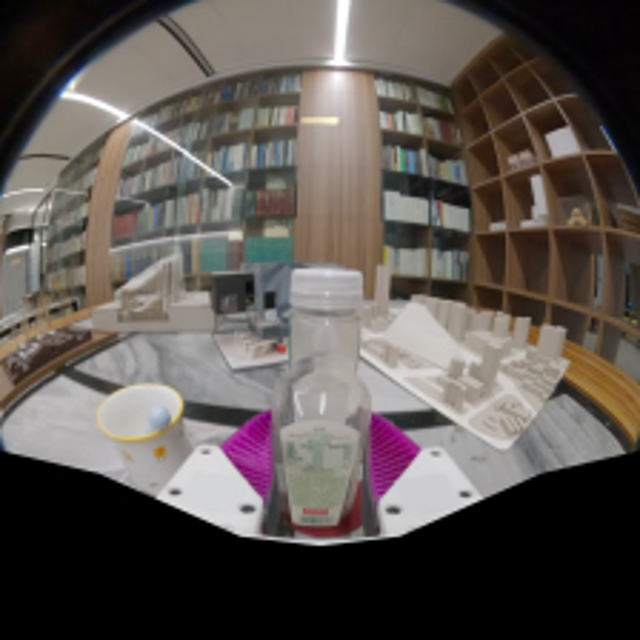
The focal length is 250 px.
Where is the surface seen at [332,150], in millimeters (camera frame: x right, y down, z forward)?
(112, -1522, 1871)

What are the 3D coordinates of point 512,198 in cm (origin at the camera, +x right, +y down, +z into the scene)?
(157.4, -98.7, 137.4)

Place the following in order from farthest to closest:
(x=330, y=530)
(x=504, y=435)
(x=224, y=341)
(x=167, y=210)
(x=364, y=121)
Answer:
(x=167, y=210)
(x=364, y=121)
(x=224, y=341)
(x=504, y=435)
(x=330, y=530)

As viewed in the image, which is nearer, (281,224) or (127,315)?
(127,315)

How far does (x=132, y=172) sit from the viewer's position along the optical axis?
1.86 meters

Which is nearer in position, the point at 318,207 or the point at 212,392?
the point at 212,392

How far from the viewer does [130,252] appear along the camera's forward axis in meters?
2.08

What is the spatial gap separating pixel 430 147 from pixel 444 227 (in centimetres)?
94.1

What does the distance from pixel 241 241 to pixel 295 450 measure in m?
2.21

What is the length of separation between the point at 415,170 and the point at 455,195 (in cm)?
76.9

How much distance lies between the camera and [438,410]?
1.111 ft

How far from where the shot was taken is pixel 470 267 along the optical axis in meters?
2.13

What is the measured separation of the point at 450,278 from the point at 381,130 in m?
1.59

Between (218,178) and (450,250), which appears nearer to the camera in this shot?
(218,178)

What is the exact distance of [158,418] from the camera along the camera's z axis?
0.15 m

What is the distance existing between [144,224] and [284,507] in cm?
286.4

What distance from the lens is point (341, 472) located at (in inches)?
5.28

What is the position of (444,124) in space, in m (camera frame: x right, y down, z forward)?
(1.289, -2.029, 1.715)

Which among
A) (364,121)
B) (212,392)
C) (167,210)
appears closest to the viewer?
(212,392)

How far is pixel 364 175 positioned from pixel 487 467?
225.9 centimetres

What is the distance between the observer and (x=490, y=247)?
77.98 inches

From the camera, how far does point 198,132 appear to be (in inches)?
70.11

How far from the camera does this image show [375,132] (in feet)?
5.95
